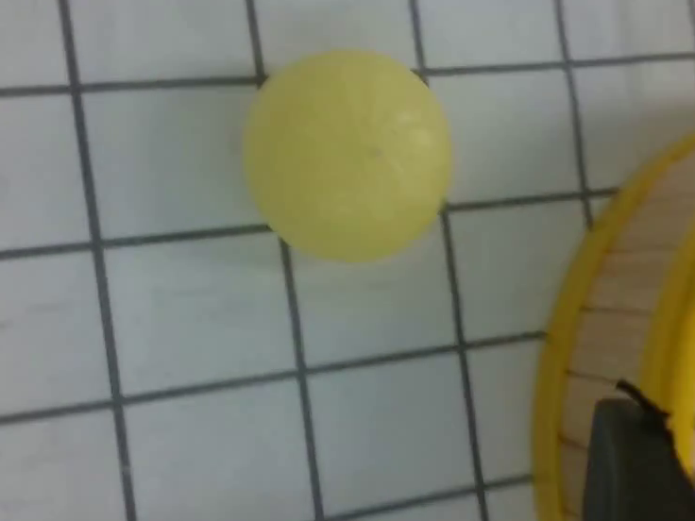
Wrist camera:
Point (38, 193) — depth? approx. 23.3 centimeters
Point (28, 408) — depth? approx. 22.9 centimeters
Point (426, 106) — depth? approx. 22.4 centimeters
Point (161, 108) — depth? approx. 24.3 centimeters
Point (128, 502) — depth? approx. 23.4 centimeters
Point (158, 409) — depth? approx. 23.7 centimeters
